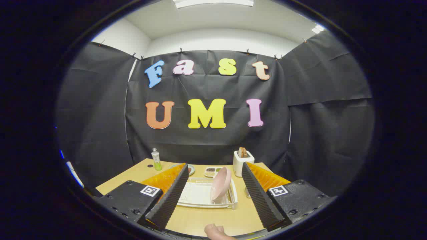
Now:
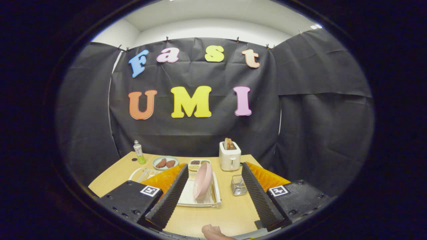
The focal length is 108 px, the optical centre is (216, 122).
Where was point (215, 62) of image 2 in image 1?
[228, 75]
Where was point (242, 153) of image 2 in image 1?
[255, 161]
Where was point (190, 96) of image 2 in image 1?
[206, 108]
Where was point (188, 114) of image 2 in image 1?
[204, 125]
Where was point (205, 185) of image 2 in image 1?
[224, 188]
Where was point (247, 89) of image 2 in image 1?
[259, 101]
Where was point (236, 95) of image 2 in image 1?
[248, 107]
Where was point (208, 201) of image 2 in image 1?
[225, 203]
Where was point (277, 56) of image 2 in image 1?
[285, 66]
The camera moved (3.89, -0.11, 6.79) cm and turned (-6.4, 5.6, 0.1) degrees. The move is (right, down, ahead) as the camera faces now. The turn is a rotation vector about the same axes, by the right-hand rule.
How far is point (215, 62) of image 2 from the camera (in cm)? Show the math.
In image 1: (228, 75)
Lens distortion: too large to triangulate
Depth ≈ 86.5 cm
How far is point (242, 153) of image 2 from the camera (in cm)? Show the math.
In image 1: (255, 161)
Lens distortion: too large to triangulate
Depth ≈ 100.1 cm
